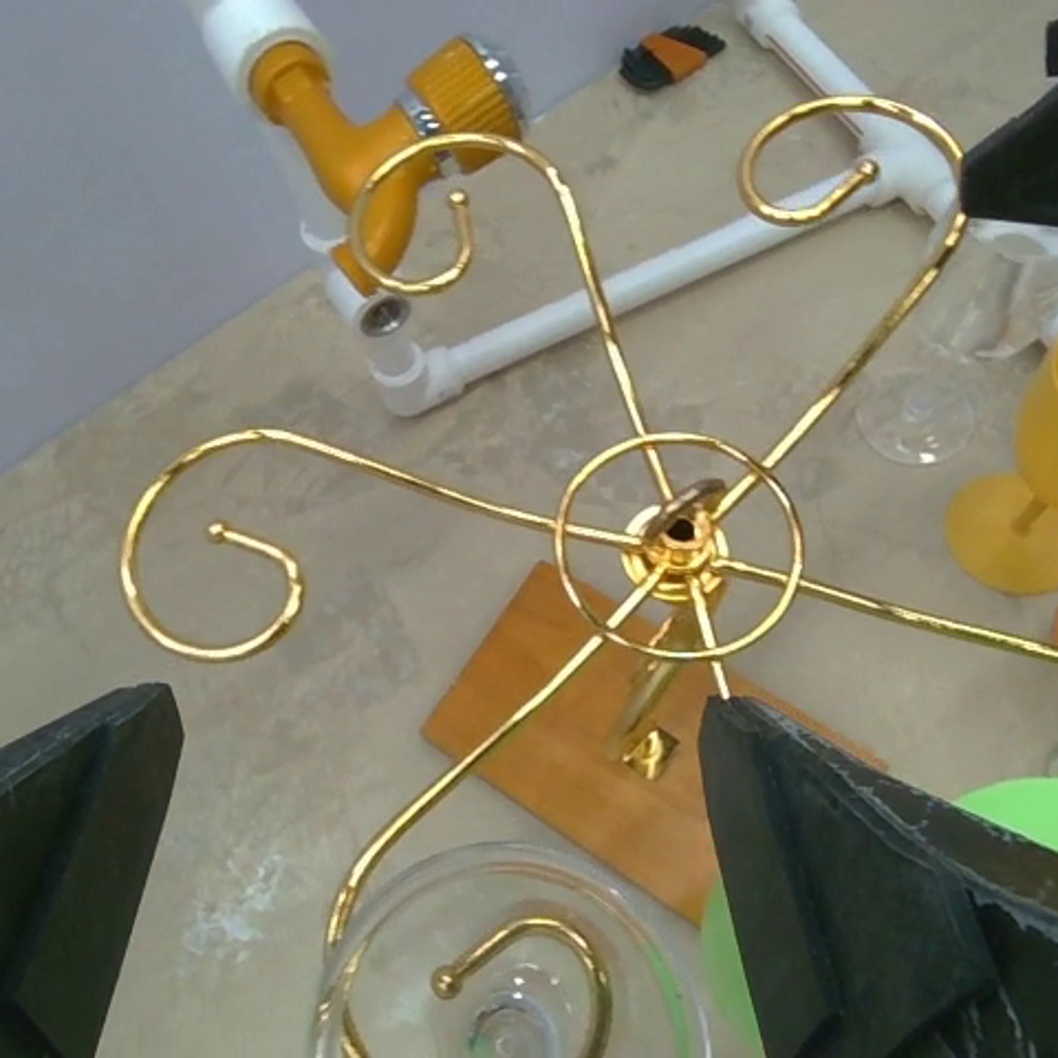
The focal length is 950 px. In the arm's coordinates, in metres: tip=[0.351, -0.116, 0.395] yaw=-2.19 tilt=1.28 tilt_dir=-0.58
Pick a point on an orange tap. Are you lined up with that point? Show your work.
Orange tap: pixel (459, 100)
Going straight down, the gripper lands at: (572, 886)
Gap right in the picture ≈ -0.009 m
Gap up in the picture ≈ 0.206 m
Picture right, in the arm's axes = (cos(yaw), sin(yaw)) = (cos(-2.19), sin(-2.19)) = (-0.580, -0.814)
Picture up, in the arm's axes = (-sin(yaw), cos(yaw)) = (0.814, -0.580)
Move = gap right * picture right + gap up * picture up = -0.009 * (-0.580, -0.814) + 0.206 * (0.814, -0.580) = (0.173, -0.112) m
New position = tip + move = (0.351, -0.116) + (0.173, -0.112) = (0.524, -0.228) m
Length of the move = sqrt(0.173^2 + (-0.112)^2) = 0.206 m
Lined up (within 0.02 m)? 0.206 >= 0.02, so no
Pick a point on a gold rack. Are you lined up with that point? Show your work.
Gold rack: pixel (673, 552)
Going straight down, the gripper lands at: (572, 886)
Gap right in the picture ≈ 0.043 m
Gap up in the picture ≈ 0.045 m
Picture right, in the arm's axes = (cos(yaw), sin(yaw)) = (cos(-2.19), sin(-2.19)) = (-0.580, -0.814)
Picture up, in the arm's axes = (-sin(yaw), cos(yaw)) = (0.814, -0.580)
Move = gap right * picture right + gap up * picture up = 0.043 * (-0.580, -0.814) + 0.045 * (0.814, -0.580) = (0.012, -0.061) m
New position = tip + move = (0.351, -0.116) + (0.012, -0.061) = (0.363, -0.177) m
Length of the move = sqrt(0.012^2 + (-0.061)^2) = 0.062 m
Lined up (within 0.02 m)? 0.062 >= 0.02, so no
